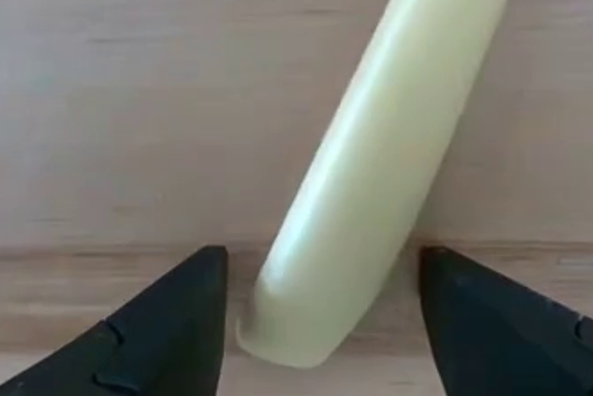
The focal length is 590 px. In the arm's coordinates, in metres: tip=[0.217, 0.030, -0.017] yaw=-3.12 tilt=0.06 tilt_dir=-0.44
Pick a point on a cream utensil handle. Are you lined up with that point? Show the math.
Cream utensil handle: at (400, 126)
Where the gripper would land: (336, 273)
Gap right in the image ~ 0.009 m
Gap up in the image ~ 0.031 m
Image right, in the arm's axes = (cos(yaw), sin(yaw)) = (cos(-3.12), sin(-3.12)) = (-1.000, -0.022)
Image up, in the arm's axes = (-sin(yaw), cos(yaw)) = (0.022, -1.000)
Move = gap right * image right + gap up * image up = 0.009 * (-1.000, -0.022) + 0.031 * (0.022, -1.000) = (-0.008, -0.031) m
Target = tip + move = (0.217, 0.030) + (-0.008, -0.031) = (0.209, -0.001) m
Length of the move = sqrt((-0.008)**2 + (-0.031)**2) = 0.032 m
Lined up (within 0.02 m)? 0.032 >= 0.02, so no
